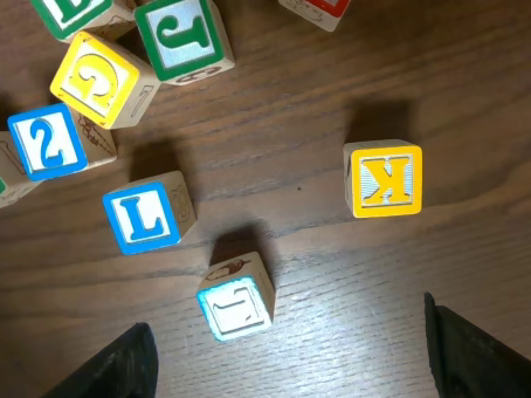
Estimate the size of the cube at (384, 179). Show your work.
Real size: about 3.2 cm
Endpoints: (345, 179), (421, 179)
Apparent size = 421 - 345 = 76 px
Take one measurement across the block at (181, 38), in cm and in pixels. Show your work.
Real size: about 3.2 cm
Endpoints: (148, 50), (222, 25)
Apparent size = sqrt((222 - 148)^2 + (50 - 25)^2) = 78 px
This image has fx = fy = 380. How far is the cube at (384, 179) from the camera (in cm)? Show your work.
Depth = focal length * real size / apparent size = 380 * 3.2 / 76 = 16.0 cm
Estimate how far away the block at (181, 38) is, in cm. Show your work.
Depth = focal length * real size / apparent size = 380 * 3.2 / 78 = 15.6 cm
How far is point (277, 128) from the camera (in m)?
0.190
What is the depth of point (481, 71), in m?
0.180
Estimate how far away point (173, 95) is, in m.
0.188
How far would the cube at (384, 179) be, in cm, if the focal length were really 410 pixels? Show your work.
Depth = focal length * real size / apparent size = 410 * 3.2 / 76 = 17.3 cm
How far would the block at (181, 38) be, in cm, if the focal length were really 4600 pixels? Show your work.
Depth = focal length * real size / apparent size = 4600 * 3.2 / 78 = 188.7 cm
